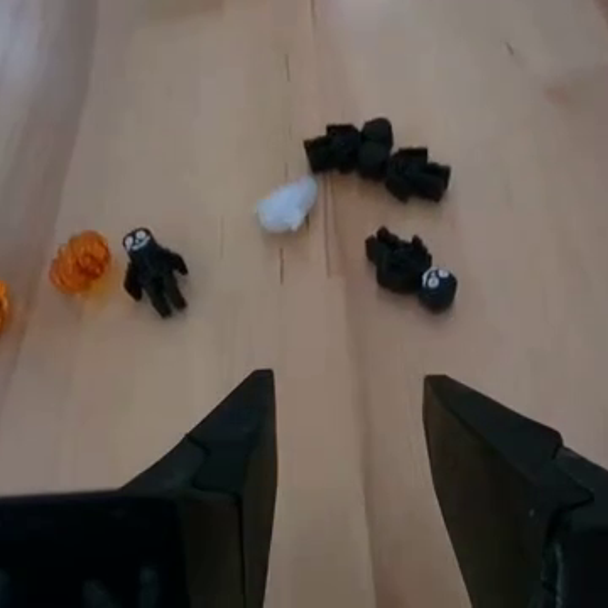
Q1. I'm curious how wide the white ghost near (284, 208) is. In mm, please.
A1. about 16 millimetres

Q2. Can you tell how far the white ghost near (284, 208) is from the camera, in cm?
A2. about 19.2 centimetres

